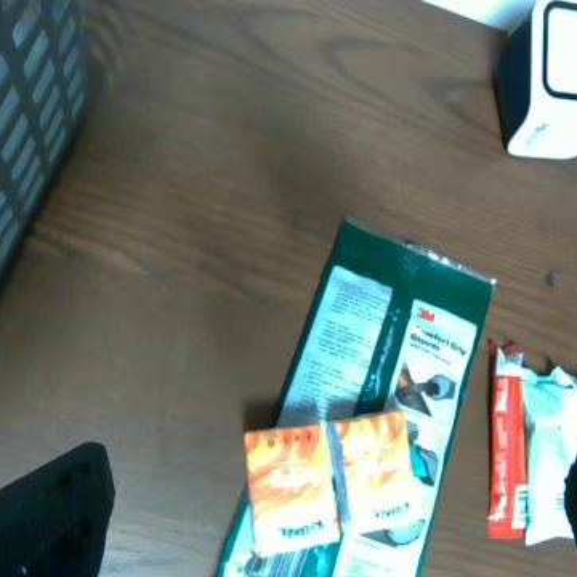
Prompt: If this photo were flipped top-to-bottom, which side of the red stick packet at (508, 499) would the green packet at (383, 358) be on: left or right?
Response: Left.

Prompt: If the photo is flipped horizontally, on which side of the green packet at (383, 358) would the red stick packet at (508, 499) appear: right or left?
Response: Left.

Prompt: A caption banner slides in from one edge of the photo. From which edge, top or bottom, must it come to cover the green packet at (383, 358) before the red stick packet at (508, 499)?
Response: Top.

